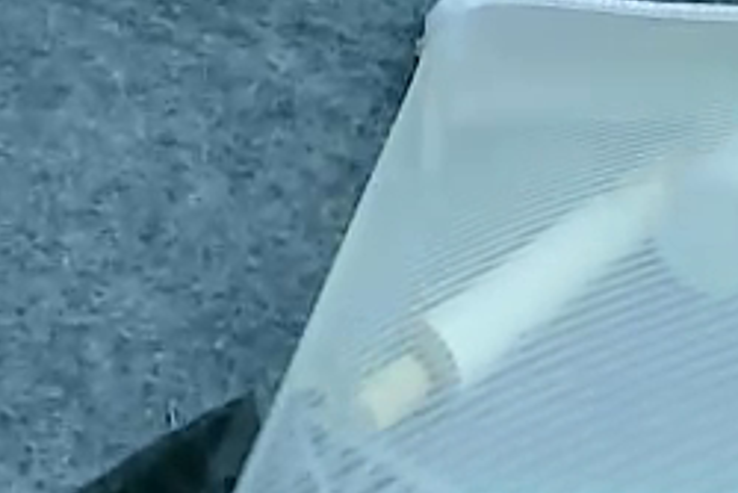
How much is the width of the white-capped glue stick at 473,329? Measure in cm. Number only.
1.4
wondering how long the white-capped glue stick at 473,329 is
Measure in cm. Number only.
7.0
